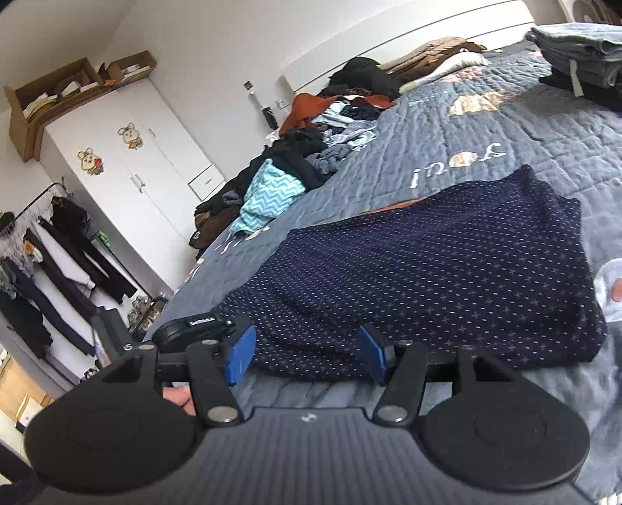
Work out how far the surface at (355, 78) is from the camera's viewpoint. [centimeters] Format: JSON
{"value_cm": 128.3}
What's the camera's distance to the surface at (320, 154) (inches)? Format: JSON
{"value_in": 31.5}
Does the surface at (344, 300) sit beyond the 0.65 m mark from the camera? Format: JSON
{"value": false}
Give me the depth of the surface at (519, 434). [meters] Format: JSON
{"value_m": 0.041}
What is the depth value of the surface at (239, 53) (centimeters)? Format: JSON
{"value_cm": 169.3}
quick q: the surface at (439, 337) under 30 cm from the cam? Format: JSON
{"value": true}
